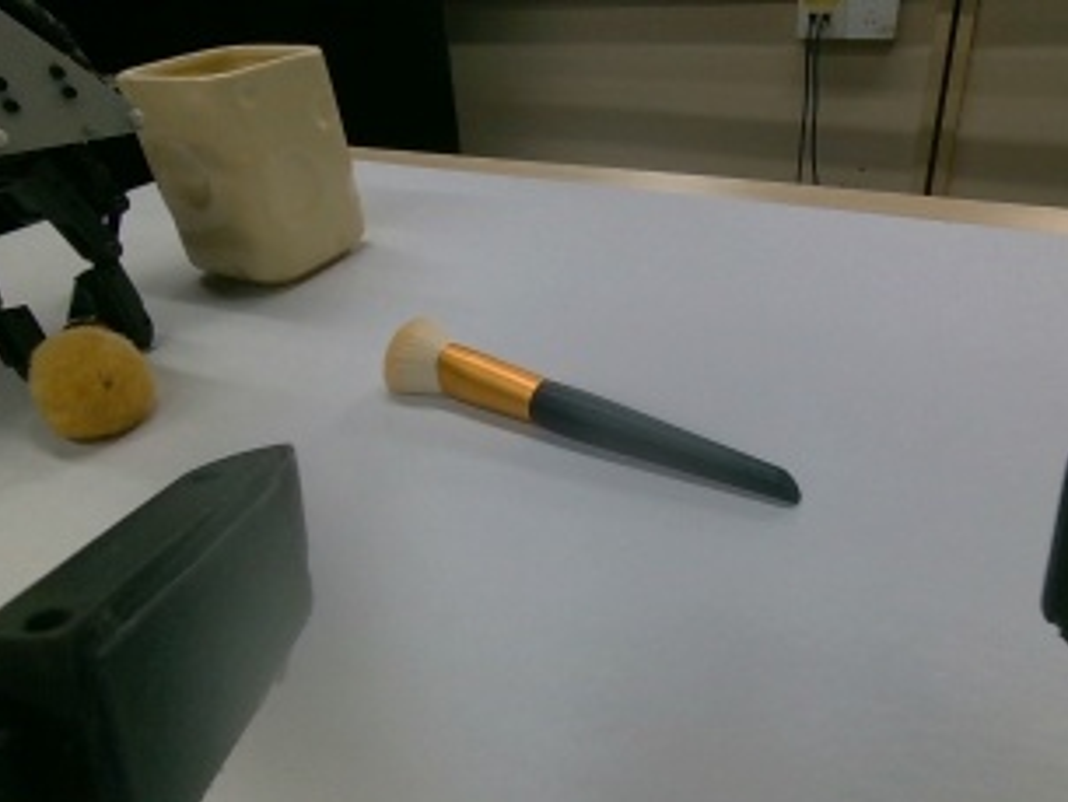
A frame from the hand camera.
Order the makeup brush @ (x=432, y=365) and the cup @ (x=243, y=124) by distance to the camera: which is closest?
The makeup brush

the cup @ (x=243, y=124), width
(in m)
0.094m

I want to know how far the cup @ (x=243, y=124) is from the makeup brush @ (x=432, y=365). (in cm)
17.4cm

